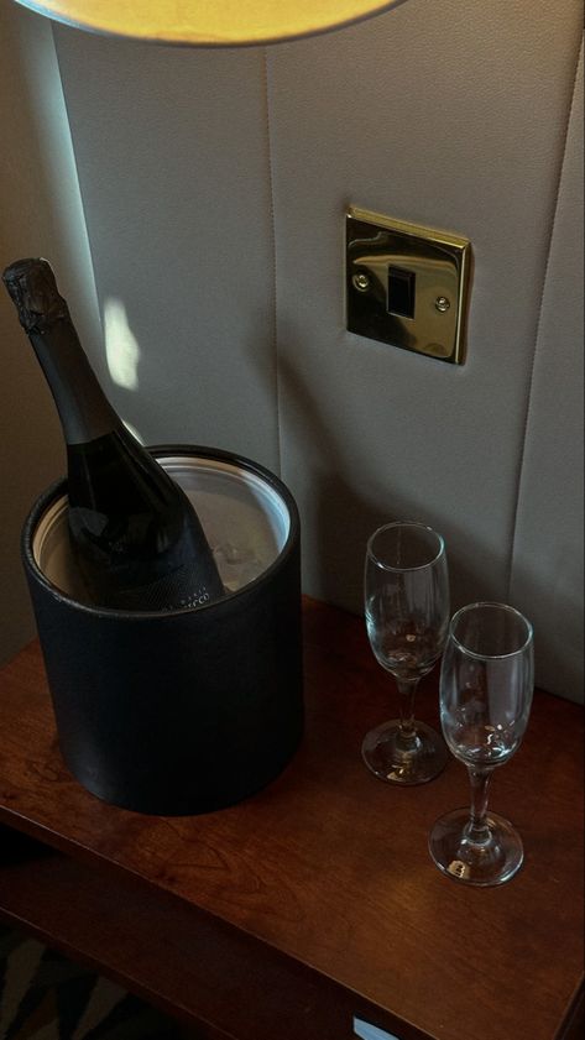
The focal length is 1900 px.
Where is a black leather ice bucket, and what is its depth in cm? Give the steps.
Pixel: (181, 660)
Edge pixels: (144, 811), (225, 453)
Size in the image = sqrt((225 - 144)**2 + (811 - 453)**2) = 367 px
Real size ~ 24.7 cm
Depth = focal length * real size / size in the image = 1900 * 24.7 / 367 = 127.9 cm
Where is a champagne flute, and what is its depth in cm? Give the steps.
Pixel: (484, 735)
Edge pixels: (474, 883), (491, 604)
Size in the image = sqrt((491 - 474)**2 + (883 - 604)**2) = 280 px
Real size ~ 18.2 cm
Depth = focal length * real size / size in the image = 1900 * 18.2 / 280 = 123.5 cm
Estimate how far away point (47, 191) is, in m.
1.379
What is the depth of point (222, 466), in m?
1.353
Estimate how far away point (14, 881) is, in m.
1.511
